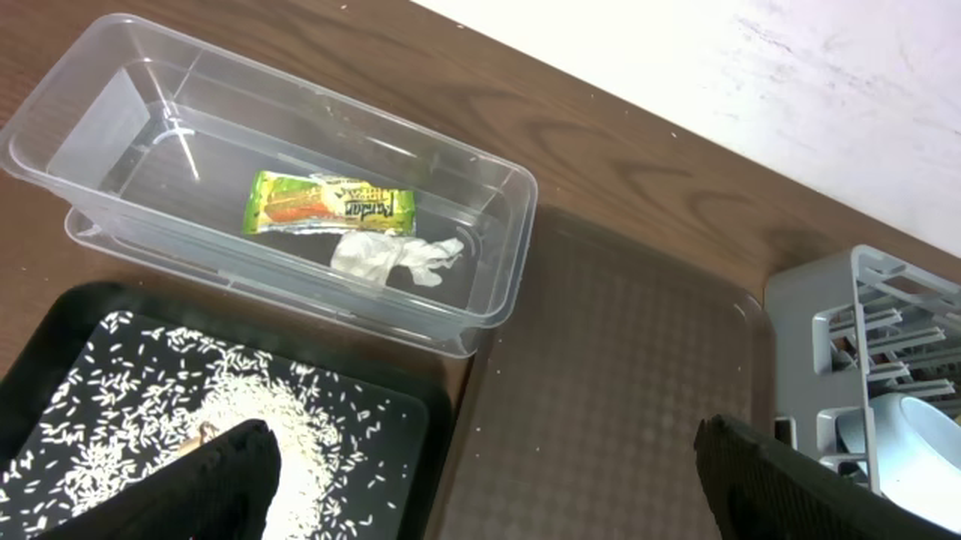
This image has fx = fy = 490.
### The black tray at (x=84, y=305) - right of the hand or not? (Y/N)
N

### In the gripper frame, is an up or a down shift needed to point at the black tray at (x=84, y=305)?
Down

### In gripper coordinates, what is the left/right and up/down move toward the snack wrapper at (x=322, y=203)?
Left by 13.6 centimeters; down by 5.7 centimeters

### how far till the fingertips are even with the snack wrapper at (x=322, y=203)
Approx. 32.1 centimeters

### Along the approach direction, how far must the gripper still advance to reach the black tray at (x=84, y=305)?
Approx. 22.4 centimeters

